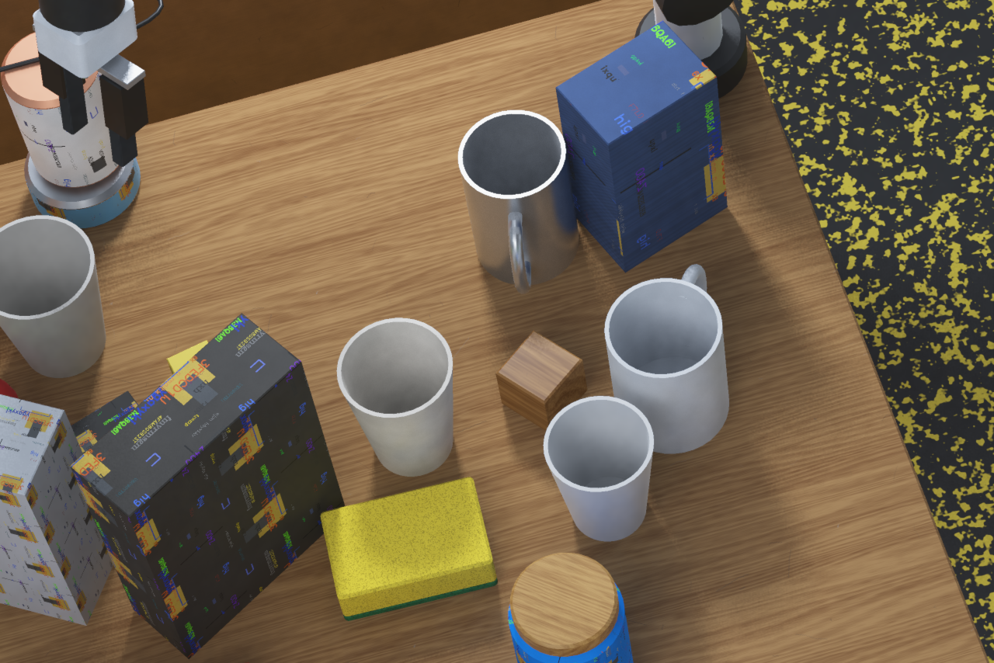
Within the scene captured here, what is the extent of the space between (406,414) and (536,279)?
0.212 m

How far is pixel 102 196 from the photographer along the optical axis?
8.014 feet

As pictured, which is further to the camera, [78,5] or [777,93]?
[777,93]

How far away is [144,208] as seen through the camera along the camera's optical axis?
8.116ft

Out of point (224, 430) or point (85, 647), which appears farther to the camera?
point (85, 647)

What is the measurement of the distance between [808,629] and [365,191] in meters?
0.503

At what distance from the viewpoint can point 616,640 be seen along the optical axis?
2.104 m

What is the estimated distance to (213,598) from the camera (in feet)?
7.341

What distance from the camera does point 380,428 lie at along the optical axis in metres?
2.248

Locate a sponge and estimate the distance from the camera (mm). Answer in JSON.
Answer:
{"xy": [408, 549], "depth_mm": 2250}

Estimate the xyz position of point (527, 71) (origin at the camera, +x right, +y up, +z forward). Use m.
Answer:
(0.024, 0.202, 2.504)

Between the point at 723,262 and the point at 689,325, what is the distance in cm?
10.3

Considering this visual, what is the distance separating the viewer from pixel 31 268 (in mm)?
2388

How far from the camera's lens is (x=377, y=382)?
2.311m

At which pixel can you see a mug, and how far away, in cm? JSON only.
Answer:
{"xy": [666, 345], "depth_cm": 233.3}

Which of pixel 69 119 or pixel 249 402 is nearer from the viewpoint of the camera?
pixel 249 402

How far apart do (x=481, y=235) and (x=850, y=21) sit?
116.2 centimetres

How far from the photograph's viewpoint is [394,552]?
2.250 metres

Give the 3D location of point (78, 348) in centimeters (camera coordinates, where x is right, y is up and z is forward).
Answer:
(-30.8, -1.3, 236.8)
